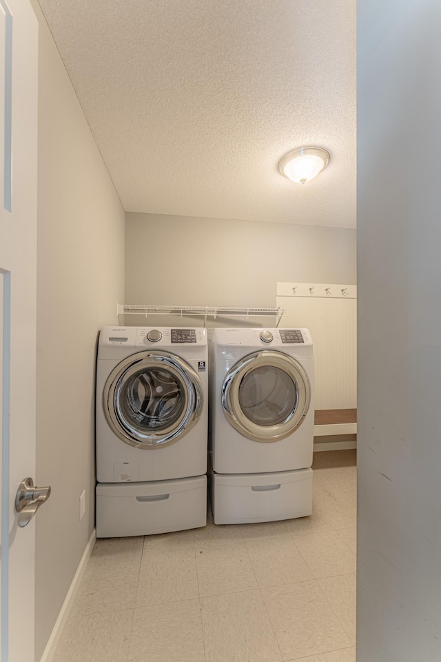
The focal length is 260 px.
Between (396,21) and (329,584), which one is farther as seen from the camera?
(329,584)

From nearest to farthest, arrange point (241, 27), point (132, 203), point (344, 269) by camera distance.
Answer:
point (241, 27), point (132, 203), point (344, 269)

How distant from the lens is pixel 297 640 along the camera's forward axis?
3.51 ft

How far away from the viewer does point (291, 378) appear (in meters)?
1.75

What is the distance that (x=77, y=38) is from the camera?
1.01m

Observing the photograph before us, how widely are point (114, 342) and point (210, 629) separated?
4.66ft

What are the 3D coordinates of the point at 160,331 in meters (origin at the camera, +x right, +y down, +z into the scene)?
(-0.38, 0.00, 1.66)

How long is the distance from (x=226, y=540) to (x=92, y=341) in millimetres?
1449

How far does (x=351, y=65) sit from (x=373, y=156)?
861mm

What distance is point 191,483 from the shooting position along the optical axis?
5.38ft

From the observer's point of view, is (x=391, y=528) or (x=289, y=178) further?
(x=289, y=178)

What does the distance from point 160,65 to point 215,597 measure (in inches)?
94.4

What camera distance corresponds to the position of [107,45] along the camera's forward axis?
3.38 ft

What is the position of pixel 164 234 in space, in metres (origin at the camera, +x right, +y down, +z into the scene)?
(-0.54, -0.93, 2.51)

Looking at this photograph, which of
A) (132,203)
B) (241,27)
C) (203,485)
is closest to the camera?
(241,27)

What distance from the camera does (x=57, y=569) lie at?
1.06 m

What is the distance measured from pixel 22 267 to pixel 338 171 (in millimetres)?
2033

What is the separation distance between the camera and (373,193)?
0.62 m

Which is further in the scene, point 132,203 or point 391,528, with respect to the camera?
point 132,203

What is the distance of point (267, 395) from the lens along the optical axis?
5.89 feet

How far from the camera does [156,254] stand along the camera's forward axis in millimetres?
2504

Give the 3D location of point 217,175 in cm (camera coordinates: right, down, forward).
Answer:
(-2, -111, 187)

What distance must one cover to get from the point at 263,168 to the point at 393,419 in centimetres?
179
